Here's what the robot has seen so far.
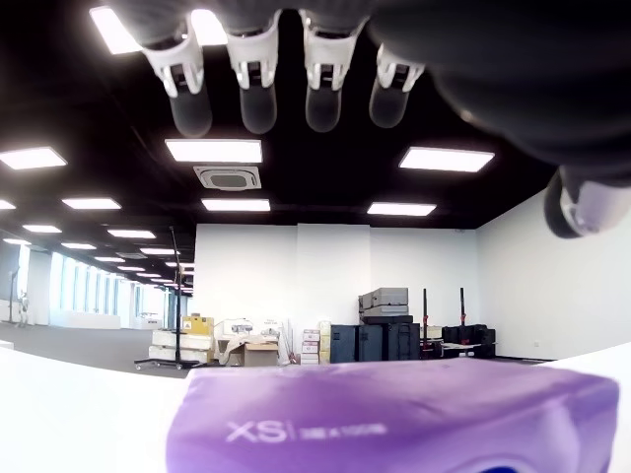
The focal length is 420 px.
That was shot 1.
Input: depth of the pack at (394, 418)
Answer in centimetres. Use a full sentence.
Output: In camera coordinates, the pack at (394, 418) has a depth of 7.6 cm.
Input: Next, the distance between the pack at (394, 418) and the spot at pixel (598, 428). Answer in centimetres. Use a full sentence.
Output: The segment joining the pack at (394, 418) and the spot at pixel (598, 428) has a length of 6.3 cm.
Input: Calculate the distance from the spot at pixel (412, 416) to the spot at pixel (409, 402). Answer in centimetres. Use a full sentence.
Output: From the spot at pixel (412, 416) to the spot at pixel (409, 402) it is 0.7 cm.
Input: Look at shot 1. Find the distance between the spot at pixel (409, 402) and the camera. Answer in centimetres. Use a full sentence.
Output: Measured from the camera, the spot at pixel (409, 402) is 8.4 cm away.
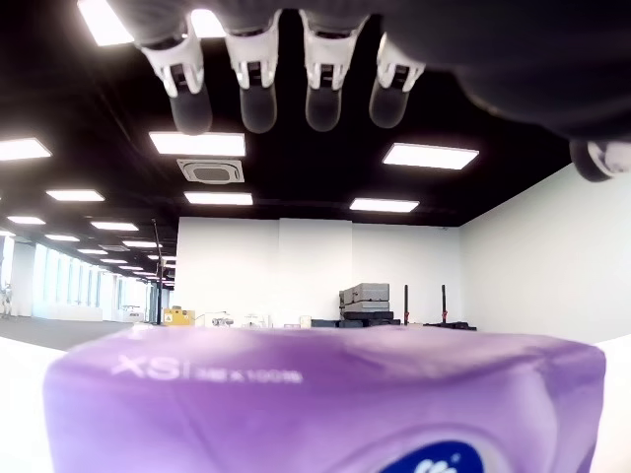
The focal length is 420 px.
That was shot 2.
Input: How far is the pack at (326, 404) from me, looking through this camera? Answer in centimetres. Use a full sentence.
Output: From where the picture was taken, the pack at (326, 404) is about 5.9 cm away.
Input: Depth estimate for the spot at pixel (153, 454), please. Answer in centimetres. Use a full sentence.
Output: The camera sees the spot at pixel (153, 454) at a depth of 4.8 cm.
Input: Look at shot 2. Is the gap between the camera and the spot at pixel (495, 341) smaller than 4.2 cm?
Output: Nope
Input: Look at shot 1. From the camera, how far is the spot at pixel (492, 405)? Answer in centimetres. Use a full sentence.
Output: The z-distance from the camera to the spot at pixel (492, 405) is 8.2 cm.
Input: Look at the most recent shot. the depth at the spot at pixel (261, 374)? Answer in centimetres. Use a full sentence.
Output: Seen from the camera, the spot at pixel (261, 374) lies at a depth of 6.1 cm.
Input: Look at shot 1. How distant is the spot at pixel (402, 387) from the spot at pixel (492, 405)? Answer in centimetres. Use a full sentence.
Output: From the spot at pixel (492, 405) to the spot at pixel (402, 387) it is 2.4 cm.
